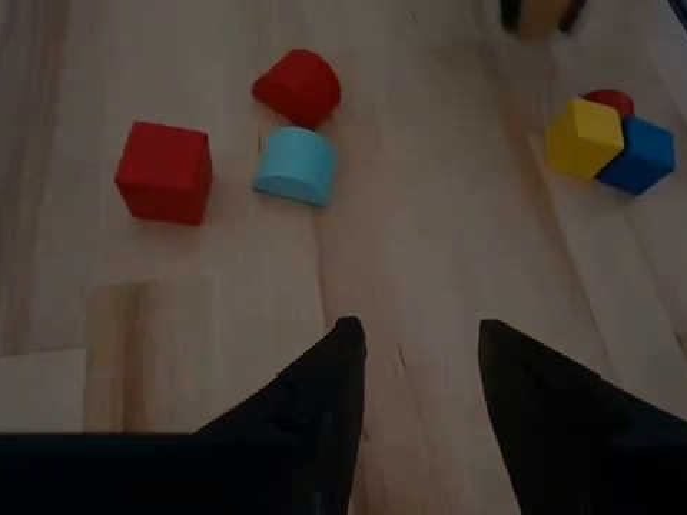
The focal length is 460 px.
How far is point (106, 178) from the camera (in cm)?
20.9
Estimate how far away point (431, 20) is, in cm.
31.3
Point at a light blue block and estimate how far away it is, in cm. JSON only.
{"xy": [295, 163], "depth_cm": 21.5}
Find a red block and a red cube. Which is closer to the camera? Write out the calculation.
Red block: pixel (299, 86), depth ≈ 23.4 cm
Red cube: pixel (163, 170), depth ≈ 18.4 cm
Compare the depths: 18.4 < 23.4
Closer: red cube
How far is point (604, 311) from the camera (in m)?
0.245
